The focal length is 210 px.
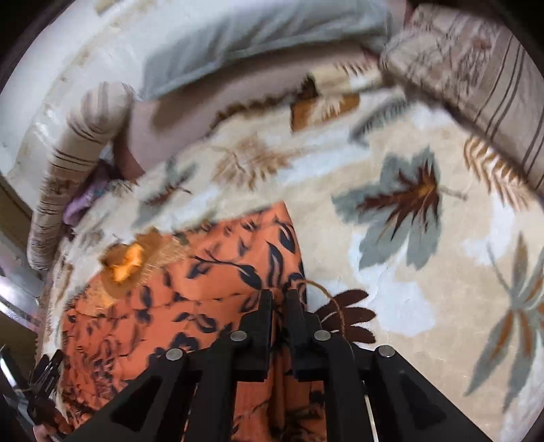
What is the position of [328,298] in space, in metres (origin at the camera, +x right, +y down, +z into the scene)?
(0.042, 0.047, 0.160)

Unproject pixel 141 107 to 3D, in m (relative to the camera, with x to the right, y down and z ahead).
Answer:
(-0.331, -0.326, 0.356)

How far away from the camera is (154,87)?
0.909ft

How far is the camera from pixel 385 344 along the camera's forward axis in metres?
0.122

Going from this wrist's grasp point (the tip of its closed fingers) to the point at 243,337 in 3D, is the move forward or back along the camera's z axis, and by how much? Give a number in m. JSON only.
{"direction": "back", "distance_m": 0.052}

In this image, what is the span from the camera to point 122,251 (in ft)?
0.876

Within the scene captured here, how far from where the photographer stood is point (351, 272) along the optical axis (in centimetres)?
16.4

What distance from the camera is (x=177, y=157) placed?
0.402 metres

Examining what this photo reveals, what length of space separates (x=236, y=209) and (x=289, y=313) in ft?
0.558

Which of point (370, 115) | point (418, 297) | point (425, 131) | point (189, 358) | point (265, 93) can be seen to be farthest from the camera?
point (265, 93)

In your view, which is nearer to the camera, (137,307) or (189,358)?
(189,358)

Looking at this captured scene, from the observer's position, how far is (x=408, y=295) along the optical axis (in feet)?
0.439

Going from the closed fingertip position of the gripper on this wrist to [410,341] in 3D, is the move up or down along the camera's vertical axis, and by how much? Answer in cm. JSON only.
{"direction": "down", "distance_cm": 3.7}

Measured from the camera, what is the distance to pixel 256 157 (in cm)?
29.8

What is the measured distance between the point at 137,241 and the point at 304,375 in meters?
0.300

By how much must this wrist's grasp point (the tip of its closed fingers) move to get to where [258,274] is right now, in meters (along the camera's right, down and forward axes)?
(-0.015, -0.007, 0.046)

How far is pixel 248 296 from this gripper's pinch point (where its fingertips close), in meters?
0.044

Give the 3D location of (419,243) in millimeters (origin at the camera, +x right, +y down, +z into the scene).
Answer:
(125, 3, 152)

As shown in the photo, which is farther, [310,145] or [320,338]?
[310,145]

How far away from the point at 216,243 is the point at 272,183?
100mm

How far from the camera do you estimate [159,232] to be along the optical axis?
266mm

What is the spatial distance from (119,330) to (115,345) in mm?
20

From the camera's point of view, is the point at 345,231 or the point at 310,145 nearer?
the point at 345,231

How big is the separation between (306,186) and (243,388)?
0.204 meters

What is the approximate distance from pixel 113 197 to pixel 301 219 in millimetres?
514

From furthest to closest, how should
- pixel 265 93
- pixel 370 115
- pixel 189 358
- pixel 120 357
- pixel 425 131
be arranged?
pixel 265 93
pixel 370 115
pixel 425 131
pixel 120 357
pixel 189 358

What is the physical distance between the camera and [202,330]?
0.156m
